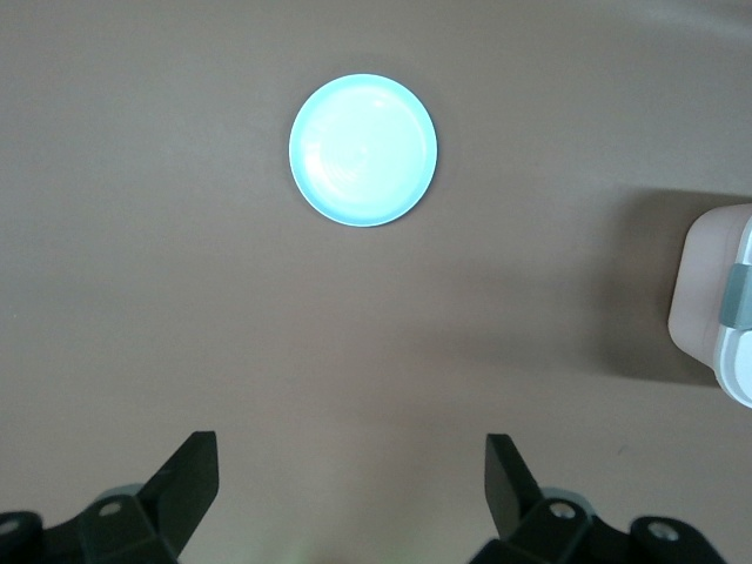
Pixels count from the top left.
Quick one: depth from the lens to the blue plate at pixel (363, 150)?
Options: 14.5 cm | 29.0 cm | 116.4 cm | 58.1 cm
58.1 cm
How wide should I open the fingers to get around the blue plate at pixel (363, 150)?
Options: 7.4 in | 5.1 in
7.4 in
